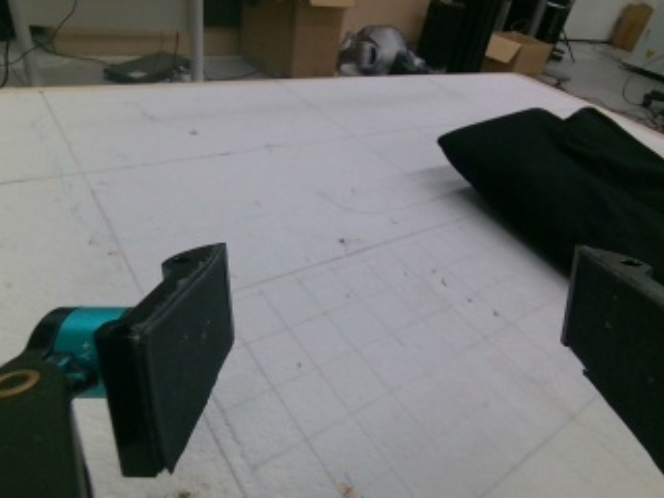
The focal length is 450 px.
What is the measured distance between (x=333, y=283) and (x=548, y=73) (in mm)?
3797

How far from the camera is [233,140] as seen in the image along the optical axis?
33.5 cm

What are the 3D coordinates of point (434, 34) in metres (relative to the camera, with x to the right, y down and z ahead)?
(0.673, -1.402, 2.898)

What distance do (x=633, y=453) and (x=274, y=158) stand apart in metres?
0.262

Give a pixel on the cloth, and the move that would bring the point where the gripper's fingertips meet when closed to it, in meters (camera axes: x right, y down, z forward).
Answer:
[631, 196], offset (0.197, -0.045, 0.194)

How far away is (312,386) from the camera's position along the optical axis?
0.174 meters

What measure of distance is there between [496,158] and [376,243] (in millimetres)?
108

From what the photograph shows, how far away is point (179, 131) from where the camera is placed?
1.088 ft

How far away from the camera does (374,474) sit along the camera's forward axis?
0.493 ft

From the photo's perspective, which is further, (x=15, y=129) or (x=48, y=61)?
(x=48, y=61)

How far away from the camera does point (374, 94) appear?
1.547ft

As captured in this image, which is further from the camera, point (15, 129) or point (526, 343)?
point (15, 129)

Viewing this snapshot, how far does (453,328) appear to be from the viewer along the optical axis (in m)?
0.210

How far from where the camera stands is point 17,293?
191mm

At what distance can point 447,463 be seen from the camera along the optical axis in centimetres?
15.6

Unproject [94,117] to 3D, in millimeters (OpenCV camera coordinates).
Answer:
(-170, -95, 330)

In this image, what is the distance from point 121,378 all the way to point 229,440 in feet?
0.320

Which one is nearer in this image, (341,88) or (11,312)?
(11,312)
